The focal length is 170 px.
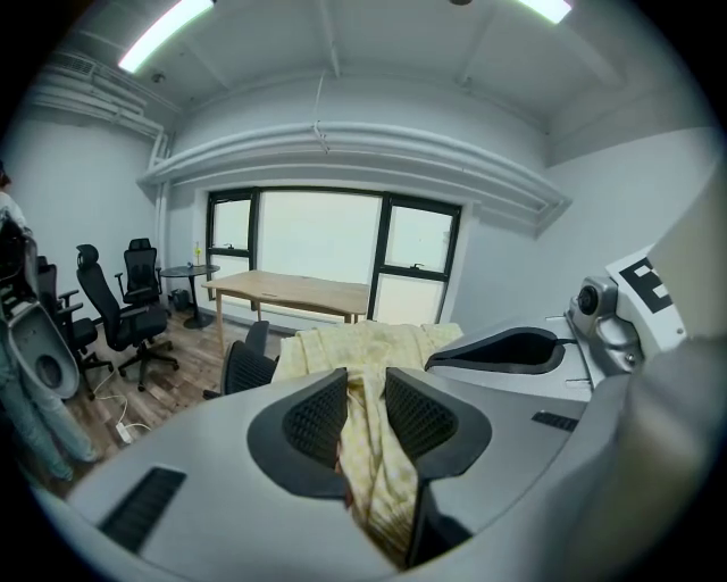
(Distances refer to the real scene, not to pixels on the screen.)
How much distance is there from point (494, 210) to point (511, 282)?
963 mm

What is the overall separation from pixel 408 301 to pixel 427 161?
1690mm

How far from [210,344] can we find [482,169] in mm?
3460

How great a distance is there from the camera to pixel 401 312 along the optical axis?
2.35 m

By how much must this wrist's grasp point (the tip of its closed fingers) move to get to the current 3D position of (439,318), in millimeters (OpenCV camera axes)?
(1062, 379, 2229)

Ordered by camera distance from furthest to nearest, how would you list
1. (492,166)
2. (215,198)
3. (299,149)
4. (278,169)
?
1. (215,198)
2. (278,169)
3. (299,149)
4. (492,166)

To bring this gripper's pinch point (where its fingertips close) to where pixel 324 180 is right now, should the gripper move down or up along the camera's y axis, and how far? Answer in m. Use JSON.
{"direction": "up", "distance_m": 1.278}

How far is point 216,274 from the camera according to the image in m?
2.35

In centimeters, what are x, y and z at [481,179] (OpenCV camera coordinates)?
(128.3, -121.4, 148.7)

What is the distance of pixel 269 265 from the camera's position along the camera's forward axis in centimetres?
229.7

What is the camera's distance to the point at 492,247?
178.5 cm

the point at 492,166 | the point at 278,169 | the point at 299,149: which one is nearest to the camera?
the point at 492,166

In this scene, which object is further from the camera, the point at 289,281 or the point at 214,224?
the point at 214,224

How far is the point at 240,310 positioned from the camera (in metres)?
2.37

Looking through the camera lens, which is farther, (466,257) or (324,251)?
(324,251)

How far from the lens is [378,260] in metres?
2.17

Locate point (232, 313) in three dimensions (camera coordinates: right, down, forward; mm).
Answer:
(-2040, 375, 2251)

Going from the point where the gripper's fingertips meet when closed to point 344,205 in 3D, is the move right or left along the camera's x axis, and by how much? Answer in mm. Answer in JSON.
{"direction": "left", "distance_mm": 260}

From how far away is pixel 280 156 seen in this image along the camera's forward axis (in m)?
1.56

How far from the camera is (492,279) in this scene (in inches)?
74.17

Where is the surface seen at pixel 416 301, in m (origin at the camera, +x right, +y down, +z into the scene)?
(0.714, 0.179, 2.311)

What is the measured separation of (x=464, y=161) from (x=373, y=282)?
65.96 inches

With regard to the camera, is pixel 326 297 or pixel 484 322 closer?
pixel 326 297

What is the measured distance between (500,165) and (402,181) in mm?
980

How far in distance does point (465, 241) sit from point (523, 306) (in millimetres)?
1353

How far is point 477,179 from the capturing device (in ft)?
4.93

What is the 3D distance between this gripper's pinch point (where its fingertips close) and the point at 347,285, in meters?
1.69
